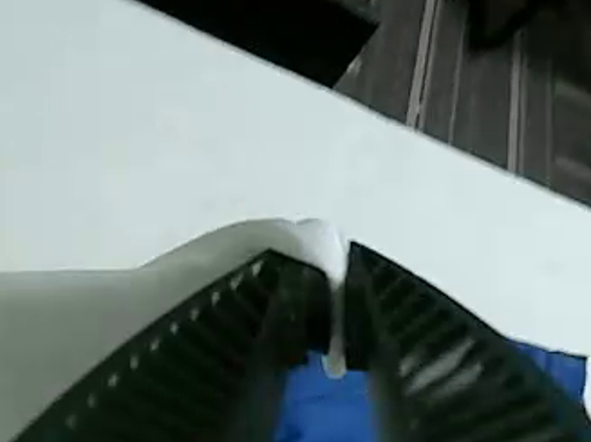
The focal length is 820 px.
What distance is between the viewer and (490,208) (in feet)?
1.847

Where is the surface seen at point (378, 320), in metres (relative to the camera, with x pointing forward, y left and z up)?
(0.113, -0.011, -0.013)

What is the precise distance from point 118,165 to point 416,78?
1.411 m

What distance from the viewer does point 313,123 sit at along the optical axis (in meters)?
0.545

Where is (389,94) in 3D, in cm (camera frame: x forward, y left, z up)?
(174.9, -20.3, 27.3)

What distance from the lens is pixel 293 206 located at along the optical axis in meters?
0.506

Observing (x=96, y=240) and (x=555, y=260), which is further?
(x=555, y=260)

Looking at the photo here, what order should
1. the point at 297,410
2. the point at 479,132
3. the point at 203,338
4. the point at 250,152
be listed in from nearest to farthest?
the point at 203,338, the point at 297,410, the point at 250,152, the point at 479,132

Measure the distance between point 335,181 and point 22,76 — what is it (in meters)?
0.198

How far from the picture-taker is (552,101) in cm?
193.4

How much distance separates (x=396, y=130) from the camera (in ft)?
1.863

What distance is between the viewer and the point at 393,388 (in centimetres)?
10.0

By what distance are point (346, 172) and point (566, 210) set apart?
0.576ft

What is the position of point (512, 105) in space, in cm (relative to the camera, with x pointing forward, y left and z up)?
(187.9, -50.8, 26.9)

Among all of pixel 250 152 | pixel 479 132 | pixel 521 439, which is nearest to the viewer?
pixel 521 439

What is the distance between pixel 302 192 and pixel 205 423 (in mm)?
421

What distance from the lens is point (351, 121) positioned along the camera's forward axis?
55.8 centimetres

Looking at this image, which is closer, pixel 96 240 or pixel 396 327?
pixel 396 327

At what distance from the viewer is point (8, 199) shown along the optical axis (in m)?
0.446

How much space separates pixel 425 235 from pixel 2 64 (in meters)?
0.278

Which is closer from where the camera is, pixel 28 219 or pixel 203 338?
pixel 203 338

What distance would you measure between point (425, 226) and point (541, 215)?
100mm

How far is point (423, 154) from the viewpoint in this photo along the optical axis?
1.856 ft
